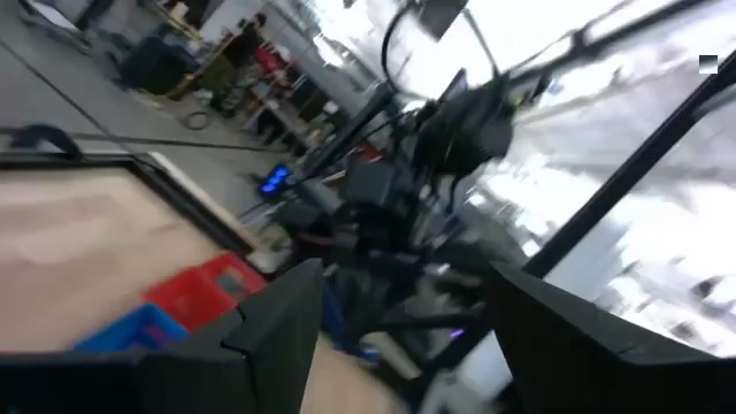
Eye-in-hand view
closer one (the spot at pixel (444,167), the spot at pixel (185,313))	the spot at pixel (444,167)
the spot at pixel (93,175) to the spot at pixel (81,284) straight line	18.3 cm
deeper of the spot at pixel (93,175) and the spot at pixel (81,284)	the spot at pixel (93,175)
